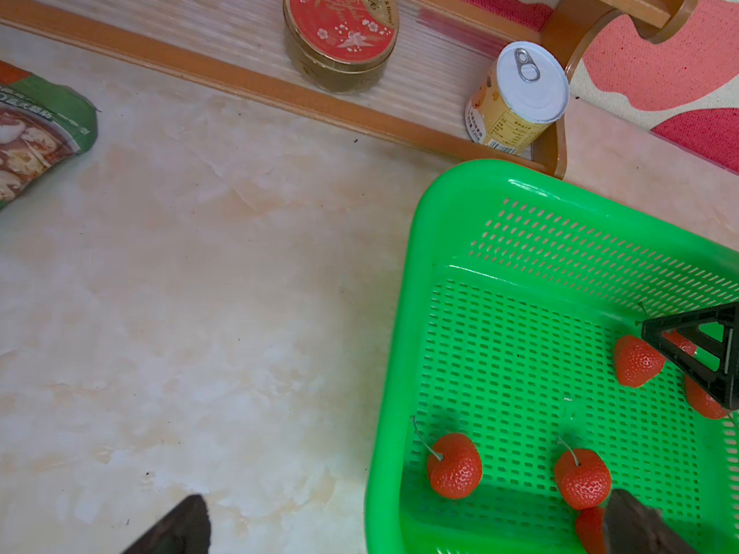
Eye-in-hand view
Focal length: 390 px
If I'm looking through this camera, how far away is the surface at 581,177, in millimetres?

408 millimetres.

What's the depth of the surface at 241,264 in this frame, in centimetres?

30.0 centimetres.

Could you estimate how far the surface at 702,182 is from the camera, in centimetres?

45.6 centimetres.

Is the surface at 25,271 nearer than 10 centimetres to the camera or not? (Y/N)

N.

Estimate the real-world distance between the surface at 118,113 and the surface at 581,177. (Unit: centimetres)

42.9 centimetres.

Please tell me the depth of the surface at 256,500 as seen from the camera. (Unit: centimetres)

25.3 centimetres.

